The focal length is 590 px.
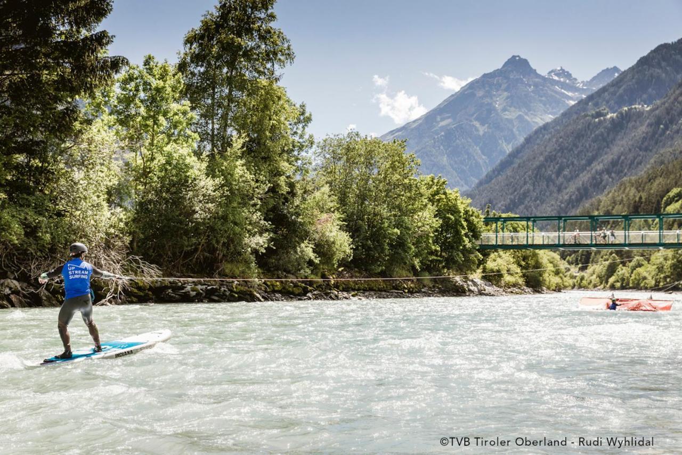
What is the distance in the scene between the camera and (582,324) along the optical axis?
72.8 ft

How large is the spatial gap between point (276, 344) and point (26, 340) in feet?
19.9

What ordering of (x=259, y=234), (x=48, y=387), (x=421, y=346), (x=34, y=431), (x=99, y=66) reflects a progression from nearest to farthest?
1. (x=34, y=431)
2. (x=48, y=387)
3. (x=421, y=346)
4. (x=99, y=66)
5. (x=259, y=234)

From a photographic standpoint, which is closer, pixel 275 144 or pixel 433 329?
pixel 433 329

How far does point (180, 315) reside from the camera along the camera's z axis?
856 inches

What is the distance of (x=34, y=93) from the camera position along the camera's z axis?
76.3ft

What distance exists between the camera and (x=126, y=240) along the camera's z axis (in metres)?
28.4

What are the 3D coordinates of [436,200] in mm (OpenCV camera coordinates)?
(10365, -2945, 63688)

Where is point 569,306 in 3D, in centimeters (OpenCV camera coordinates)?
(1436, 498, 3688)

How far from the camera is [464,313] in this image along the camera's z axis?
27.4 meters

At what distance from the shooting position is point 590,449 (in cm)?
645

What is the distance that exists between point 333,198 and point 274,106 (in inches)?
375

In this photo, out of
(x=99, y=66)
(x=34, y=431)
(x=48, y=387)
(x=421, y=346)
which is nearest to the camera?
(x=34, y=431)

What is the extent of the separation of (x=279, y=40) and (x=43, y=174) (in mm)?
19381

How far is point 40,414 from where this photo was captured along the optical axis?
7.58 metres

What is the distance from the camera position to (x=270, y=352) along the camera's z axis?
13.2 metres

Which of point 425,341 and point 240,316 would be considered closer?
point 425,341

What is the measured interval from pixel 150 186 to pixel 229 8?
1393 cm

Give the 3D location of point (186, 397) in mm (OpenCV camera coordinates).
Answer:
(-2291, 2516, 8727)

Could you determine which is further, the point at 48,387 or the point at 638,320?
the point at 638,320

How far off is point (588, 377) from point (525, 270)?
62.8 m

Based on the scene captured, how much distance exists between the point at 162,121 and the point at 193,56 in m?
7.60

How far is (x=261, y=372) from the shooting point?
10.9 m
